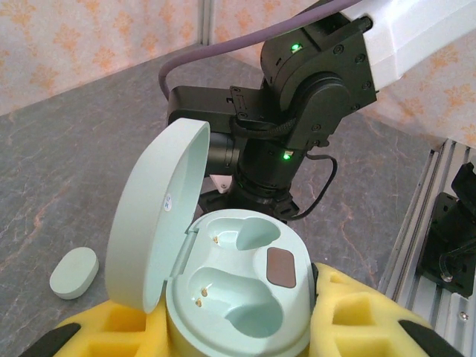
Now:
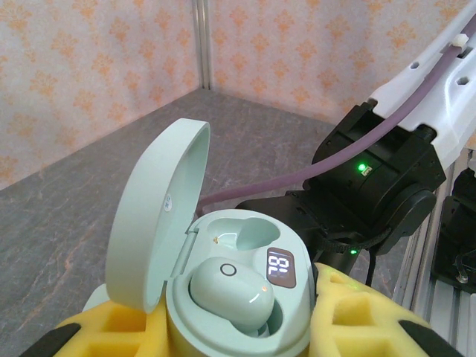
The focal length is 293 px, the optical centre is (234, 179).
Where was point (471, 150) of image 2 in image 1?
[468, 148]
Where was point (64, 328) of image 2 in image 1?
on the gripper
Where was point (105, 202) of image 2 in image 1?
[84, 157]
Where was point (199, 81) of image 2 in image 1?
[198, 35]
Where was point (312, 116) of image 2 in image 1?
hidden
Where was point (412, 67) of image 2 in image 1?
moved
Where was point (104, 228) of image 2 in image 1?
[81, 186]
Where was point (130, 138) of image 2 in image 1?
[117, 89]
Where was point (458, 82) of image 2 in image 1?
out of view
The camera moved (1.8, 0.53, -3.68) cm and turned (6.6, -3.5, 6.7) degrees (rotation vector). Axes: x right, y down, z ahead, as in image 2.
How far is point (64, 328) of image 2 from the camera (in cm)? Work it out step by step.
Match in image 1: it moves with the camera, so can't triangulate
Depth by eye ≈ 6.1 cm
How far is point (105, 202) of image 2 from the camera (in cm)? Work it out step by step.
Match in image 1: (84, 157)
Lens distortion: small
Corrected for the turn = (84, 157) rotated by (-6.6, 3.5, -6.7) degrees = (106, 207)
Parallax in y = 207 - 202 = 5 px, too small to triangulate
Depth by eye ≈ 55.2 cm
